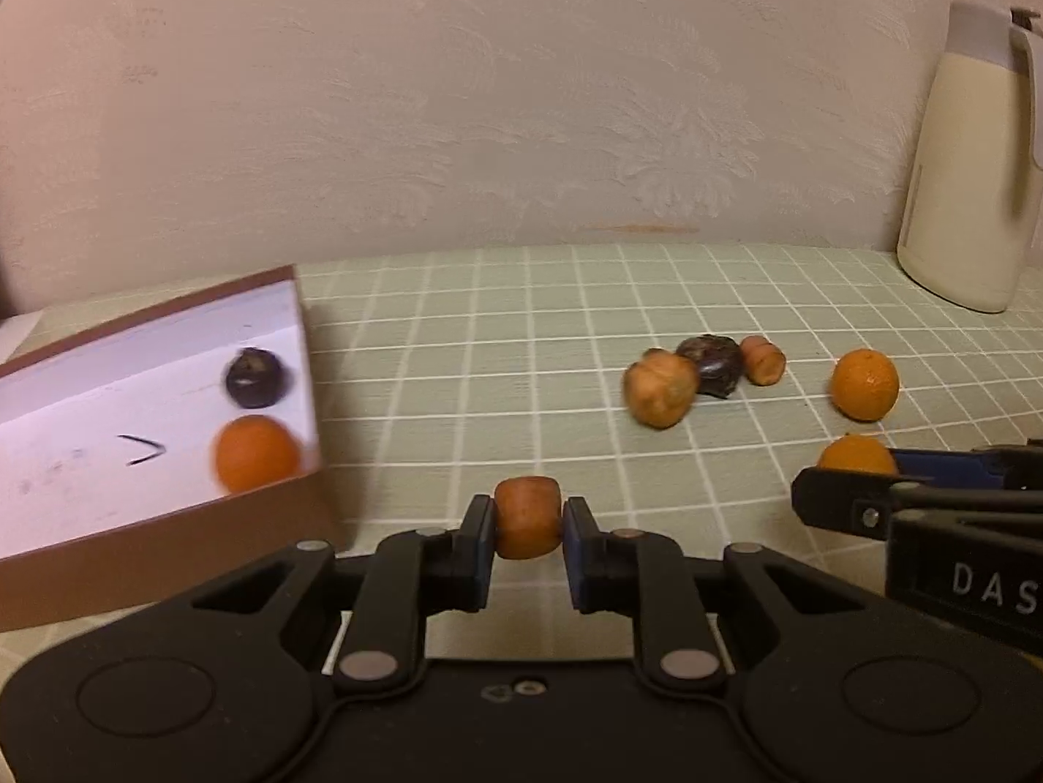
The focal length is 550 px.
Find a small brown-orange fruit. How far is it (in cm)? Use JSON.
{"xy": [529, 499], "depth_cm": 14.3}
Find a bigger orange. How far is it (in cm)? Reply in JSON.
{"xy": [863, 387], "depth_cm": 24.3}
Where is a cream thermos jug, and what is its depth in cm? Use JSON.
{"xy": [973, 215], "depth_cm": 31.8}
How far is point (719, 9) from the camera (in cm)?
34.5
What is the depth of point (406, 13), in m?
0.343
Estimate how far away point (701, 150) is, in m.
0.418
